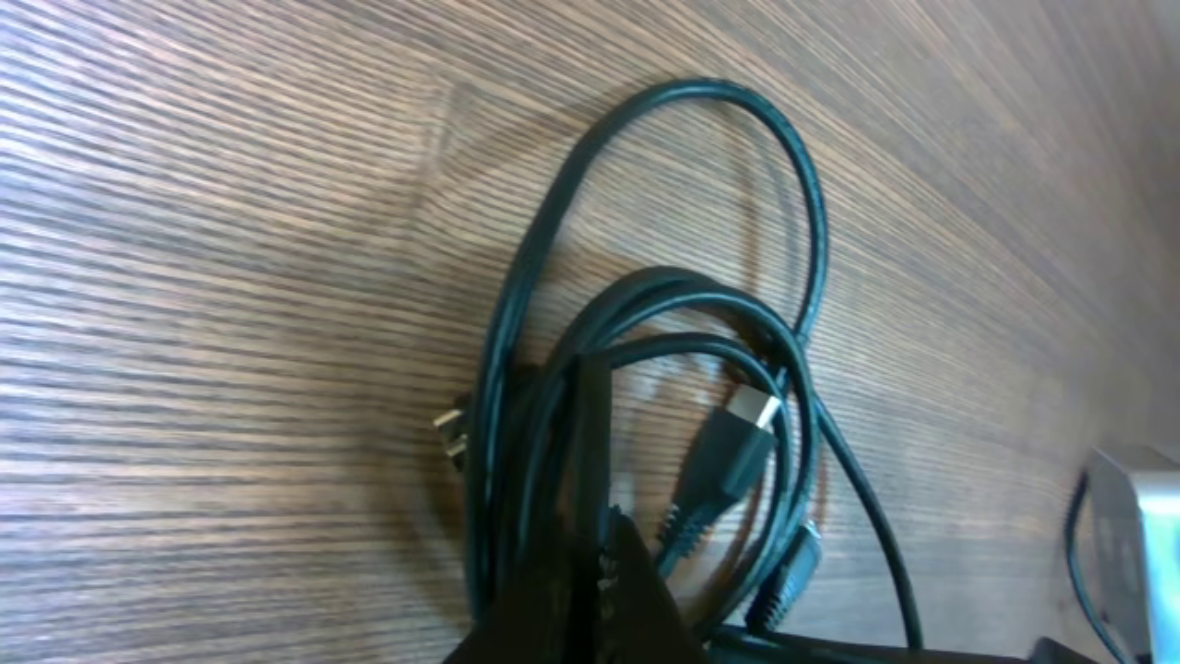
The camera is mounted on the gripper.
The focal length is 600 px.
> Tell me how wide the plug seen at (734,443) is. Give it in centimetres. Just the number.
2.1
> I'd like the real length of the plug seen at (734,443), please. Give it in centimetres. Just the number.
5.5
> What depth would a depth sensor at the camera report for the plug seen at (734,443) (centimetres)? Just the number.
17.8
